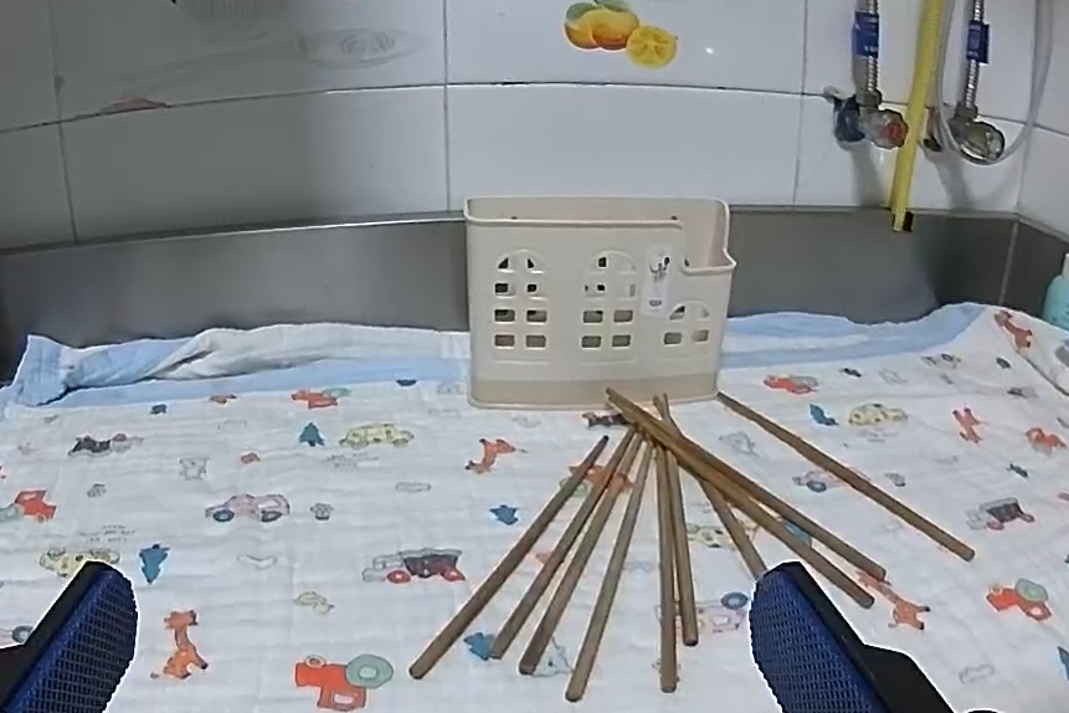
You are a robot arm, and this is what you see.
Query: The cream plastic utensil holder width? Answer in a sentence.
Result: That'd be about 19.0 centimetres.
